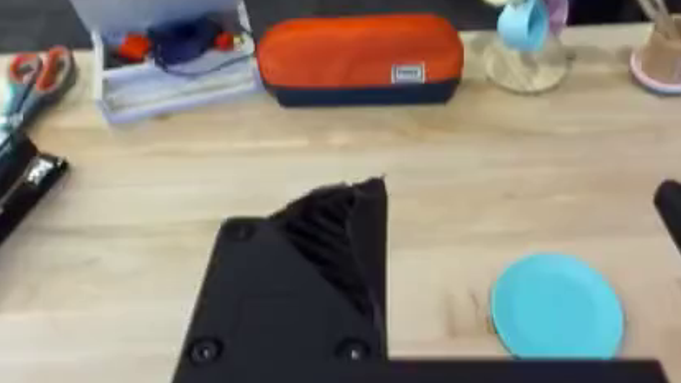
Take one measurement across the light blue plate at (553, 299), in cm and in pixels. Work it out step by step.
True size ≈ 11.4 cm
Opposite edges: (491, 305), (619, 305)
Size in the image = 619 − 491 = 128 px
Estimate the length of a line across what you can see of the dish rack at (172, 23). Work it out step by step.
True size ≈ 18.4 cm
Opposite edges: (91, 41), (243, 8)
Size in the image = √((243 − 91)² + (41 − 8)²) = 156 px
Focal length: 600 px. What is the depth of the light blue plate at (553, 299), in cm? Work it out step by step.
Distance from the camera = focal length × true size ÷ size in the image = 600 × 11.4 ÷ 128 = 53.4 cm
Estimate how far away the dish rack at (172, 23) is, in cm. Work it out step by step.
Distance from the camera = focal length × true size ÷ size in the image = 600 × 18.4 ÷ 156 = 70.8 cm
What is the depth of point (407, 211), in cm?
61.2
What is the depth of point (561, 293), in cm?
54.6
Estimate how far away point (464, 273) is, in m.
0.567
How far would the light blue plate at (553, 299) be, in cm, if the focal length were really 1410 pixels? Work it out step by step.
Distance from the camera = focal length × true size ÷ size in the image = 1410 × 11.4 ÷ 128 = 125.6 cm
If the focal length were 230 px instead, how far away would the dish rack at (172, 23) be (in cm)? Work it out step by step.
Distance from the camera = focal length × true size ÷ size in the image = 230 × 18.4 ÷ 156 = 27.1 cm
